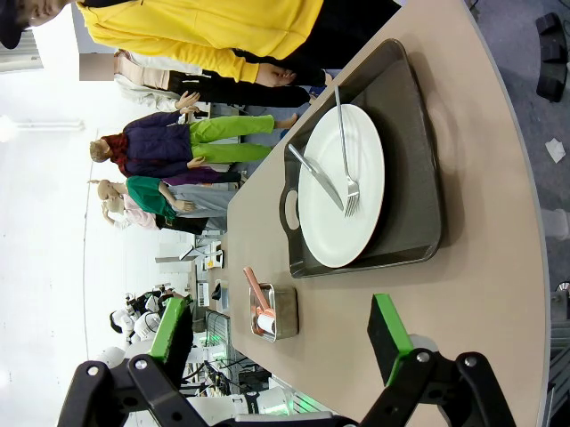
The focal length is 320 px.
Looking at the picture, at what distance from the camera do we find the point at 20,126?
141.00 inches

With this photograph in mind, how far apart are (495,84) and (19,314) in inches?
194.18

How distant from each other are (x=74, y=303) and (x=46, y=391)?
1.381 metres

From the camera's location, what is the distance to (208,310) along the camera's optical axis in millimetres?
2642

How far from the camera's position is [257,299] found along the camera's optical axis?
72.5 centimetres

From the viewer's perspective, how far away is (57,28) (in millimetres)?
2439

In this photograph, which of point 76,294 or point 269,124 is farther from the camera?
point 76,294

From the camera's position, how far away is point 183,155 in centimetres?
242.1

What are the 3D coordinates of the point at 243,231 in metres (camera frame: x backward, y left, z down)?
(-1.101, 0.143, 0.044)

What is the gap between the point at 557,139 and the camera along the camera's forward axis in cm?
81.7

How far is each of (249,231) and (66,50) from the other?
363.3 centimetres

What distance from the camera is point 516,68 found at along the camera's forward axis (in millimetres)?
946

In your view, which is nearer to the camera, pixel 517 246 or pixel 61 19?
pixel 517 246

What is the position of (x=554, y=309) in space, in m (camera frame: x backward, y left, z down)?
(-0.803, -0.925, 0.311)

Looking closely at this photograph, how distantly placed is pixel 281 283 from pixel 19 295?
438.0 cm

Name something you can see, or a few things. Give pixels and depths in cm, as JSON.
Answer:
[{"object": "plate", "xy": [329, 222], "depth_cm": 54.3}]

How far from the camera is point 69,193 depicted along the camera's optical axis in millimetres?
3785

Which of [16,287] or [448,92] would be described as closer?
[448,92]
